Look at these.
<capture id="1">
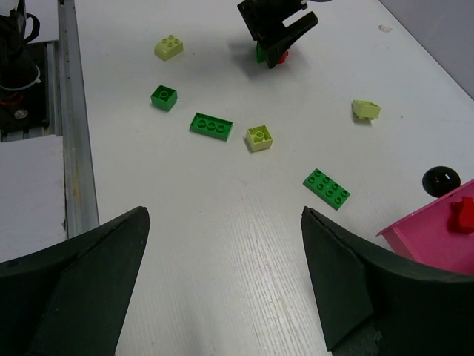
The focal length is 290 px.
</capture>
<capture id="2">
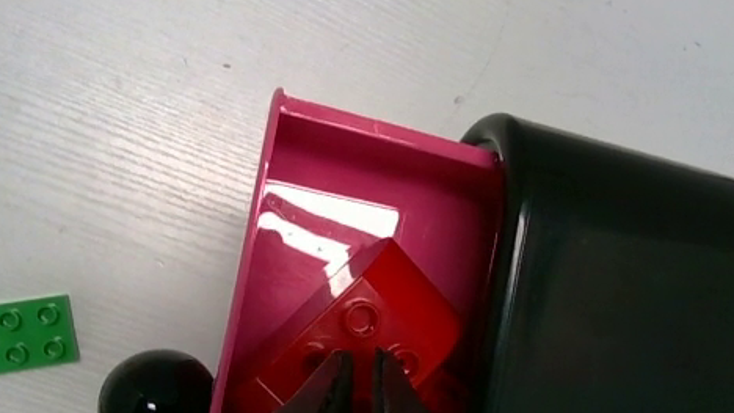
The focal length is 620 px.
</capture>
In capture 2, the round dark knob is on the left.
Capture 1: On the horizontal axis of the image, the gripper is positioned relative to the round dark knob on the left.
